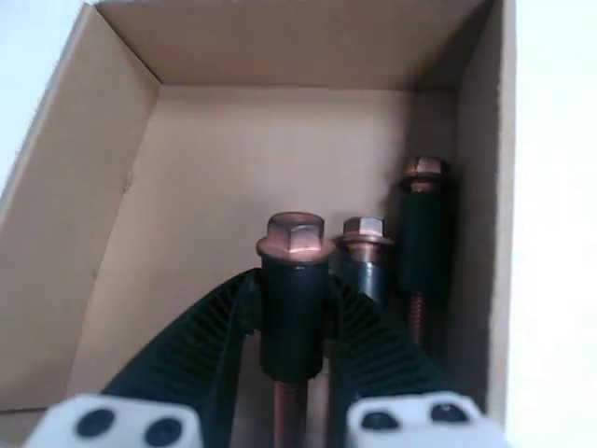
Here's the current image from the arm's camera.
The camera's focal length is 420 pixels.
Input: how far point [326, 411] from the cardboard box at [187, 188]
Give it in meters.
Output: 0.113
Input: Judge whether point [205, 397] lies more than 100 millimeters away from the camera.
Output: No.
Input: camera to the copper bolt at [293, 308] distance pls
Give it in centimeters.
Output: 11.8
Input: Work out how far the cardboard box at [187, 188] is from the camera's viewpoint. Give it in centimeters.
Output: 19.3
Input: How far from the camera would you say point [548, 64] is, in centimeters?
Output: 18.0
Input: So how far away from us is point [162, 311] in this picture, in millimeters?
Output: 174
